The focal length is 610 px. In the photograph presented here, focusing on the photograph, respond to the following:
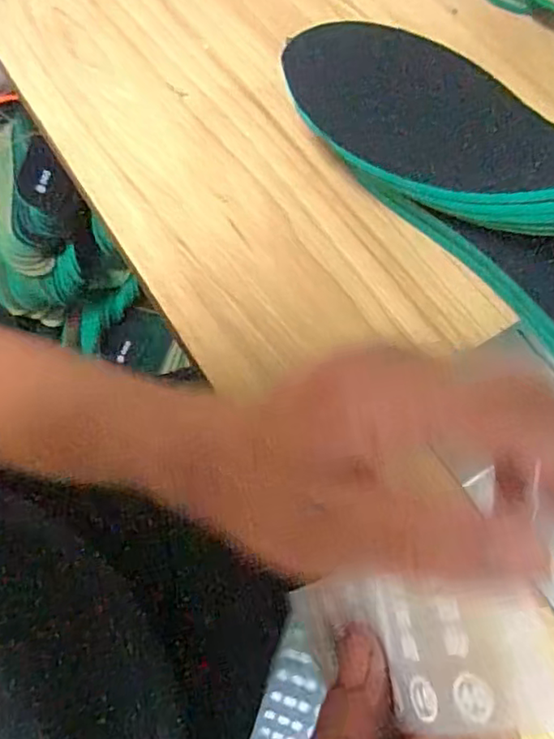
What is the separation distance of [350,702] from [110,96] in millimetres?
335

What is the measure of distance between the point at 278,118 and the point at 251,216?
0.071 m

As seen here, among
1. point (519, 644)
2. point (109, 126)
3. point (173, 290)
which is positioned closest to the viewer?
point (519, 644)

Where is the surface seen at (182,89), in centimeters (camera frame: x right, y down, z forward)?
(-5.8, -17.1, 35.8)

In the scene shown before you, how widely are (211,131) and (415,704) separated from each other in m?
0.295

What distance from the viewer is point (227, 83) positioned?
14.04 inches

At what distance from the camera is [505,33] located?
0.377 metres

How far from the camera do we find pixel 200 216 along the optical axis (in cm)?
32.4

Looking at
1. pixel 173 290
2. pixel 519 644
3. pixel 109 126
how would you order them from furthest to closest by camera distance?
pixel 109 126 > pixel 173 290 > pixel 519 644

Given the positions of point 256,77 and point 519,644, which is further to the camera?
point 256,77

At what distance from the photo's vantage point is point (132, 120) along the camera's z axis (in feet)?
1.147

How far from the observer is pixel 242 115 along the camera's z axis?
0.350 metres

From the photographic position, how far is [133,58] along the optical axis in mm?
368

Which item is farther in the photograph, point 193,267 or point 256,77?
point 256,77

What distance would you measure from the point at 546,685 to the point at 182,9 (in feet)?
1.352

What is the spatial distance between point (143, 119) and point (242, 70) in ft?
0.227

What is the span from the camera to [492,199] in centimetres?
25.0

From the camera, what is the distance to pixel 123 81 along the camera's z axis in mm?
362

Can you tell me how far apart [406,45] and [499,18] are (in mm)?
123

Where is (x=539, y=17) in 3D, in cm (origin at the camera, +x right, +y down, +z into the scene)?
(17.0, -22.8, 37.2)

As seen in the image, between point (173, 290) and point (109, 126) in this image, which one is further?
point (109, 126)

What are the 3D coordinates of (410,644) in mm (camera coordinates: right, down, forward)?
(36, 73, 175)

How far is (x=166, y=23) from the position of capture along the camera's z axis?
372mm
